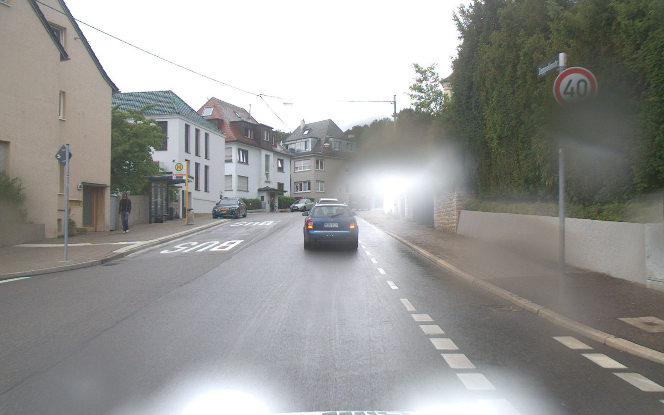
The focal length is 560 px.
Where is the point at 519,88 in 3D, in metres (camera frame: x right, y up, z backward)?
(5.06, 3.07, -15.50)

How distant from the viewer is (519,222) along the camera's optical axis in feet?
51.3

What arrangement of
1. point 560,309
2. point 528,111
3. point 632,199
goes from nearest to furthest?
point 560,309
point 632,199
point 528,111

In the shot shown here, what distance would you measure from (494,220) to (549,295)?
31.5ft

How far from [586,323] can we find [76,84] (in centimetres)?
2525

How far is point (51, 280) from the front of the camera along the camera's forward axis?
38.8 ft

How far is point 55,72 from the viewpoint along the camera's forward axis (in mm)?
22192

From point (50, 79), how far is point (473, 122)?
16.3m

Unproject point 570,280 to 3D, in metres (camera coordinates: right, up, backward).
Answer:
(4.08, -1.27, -9.79)

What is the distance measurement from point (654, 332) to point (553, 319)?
4.46ft

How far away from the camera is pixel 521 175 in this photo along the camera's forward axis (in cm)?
1634

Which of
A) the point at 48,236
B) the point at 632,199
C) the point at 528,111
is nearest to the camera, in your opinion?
the point at 632,199

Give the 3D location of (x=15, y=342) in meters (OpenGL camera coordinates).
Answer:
(-3.60, -1.47, -6.24)

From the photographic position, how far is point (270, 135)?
2768 inches

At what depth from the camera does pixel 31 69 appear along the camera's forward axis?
21161mm

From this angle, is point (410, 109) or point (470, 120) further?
point (410, 109)

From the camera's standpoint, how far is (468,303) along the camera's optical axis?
28.6ft

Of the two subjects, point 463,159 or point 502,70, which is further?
point 463,159

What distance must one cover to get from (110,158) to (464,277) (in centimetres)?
2178

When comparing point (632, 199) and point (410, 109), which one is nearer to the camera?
point (632, 199)

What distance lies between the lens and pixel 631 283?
929cm

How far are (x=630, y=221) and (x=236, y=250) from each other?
11034 mm

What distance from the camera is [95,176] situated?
1059 inches
